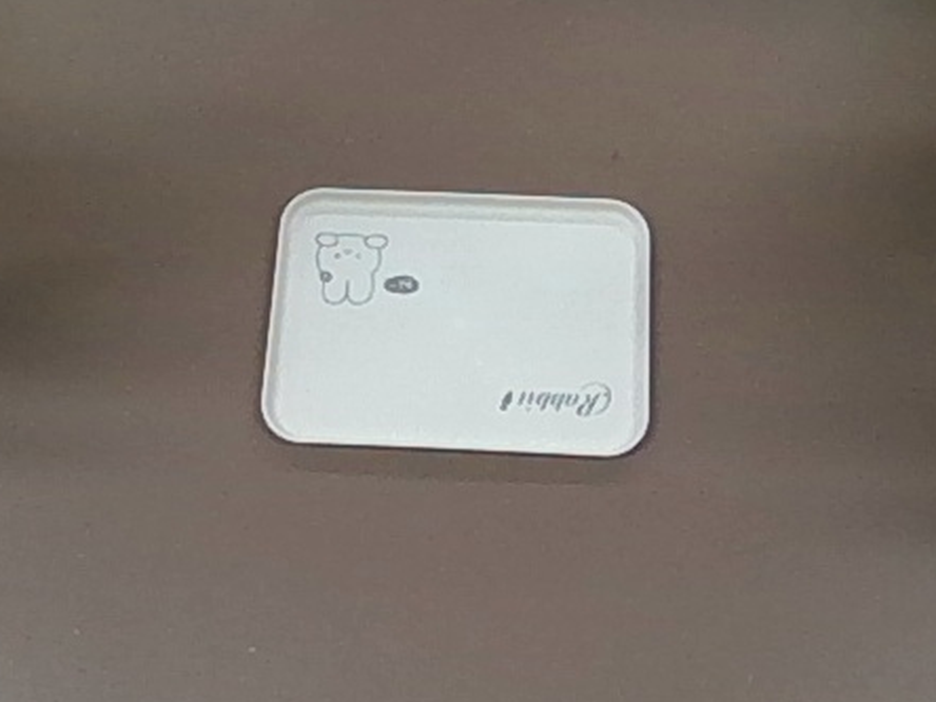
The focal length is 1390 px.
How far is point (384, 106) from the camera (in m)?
1.205
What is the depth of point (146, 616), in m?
1.054
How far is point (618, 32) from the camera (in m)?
1.229
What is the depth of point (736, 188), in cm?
116.9
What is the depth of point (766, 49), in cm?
121.9
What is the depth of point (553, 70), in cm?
121.5
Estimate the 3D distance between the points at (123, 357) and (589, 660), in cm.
44.3
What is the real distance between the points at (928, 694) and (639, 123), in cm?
51.3
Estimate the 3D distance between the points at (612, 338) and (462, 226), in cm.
15.7
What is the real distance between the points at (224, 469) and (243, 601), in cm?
10.6
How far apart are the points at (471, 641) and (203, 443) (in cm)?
26.2
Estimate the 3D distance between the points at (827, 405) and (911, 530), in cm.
11.4
